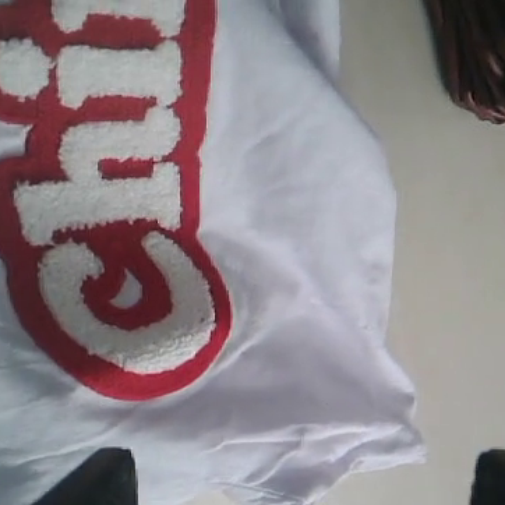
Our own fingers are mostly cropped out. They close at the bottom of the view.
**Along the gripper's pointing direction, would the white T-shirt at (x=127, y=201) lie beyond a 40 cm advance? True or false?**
False.

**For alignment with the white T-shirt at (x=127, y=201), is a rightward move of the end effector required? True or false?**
False.

